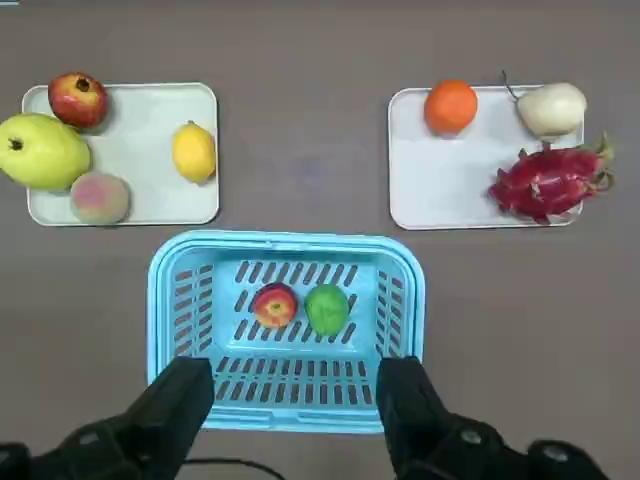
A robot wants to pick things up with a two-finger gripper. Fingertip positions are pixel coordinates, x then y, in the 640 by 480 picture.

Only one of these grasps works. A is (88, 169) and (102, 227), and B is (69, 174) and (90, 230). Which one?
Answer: A

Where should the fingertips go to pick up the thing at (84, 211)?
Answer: [[91, 169], [109, 226]]

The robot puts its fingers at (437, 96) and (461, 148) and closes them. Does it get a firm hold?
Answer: No

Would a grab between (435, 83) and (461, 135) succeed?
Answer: Yes

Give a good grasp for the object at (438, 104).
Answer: [[428, 85], [468, 131]]

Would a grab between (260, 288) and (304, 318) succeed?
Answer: No

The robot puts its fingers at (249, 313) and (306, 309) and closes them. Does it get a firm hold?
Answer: No

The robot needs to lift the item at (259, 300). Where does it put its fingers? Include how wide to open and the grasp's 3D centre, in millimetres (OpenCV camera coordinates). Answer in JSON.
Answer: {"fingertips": [[271, 278], [280, 329]], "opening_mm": 80, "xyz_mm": [-72, 92, 592]}

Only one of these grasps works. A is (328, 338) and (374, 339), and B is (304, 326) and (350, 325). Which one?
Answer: B

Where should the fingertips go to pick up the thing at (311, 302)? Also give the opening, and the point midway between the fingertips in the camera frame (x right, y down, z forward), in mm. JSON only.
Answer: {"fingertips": [[326, 278], [331, 337]], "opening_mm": 90, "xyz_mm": [10, 96, 581]}

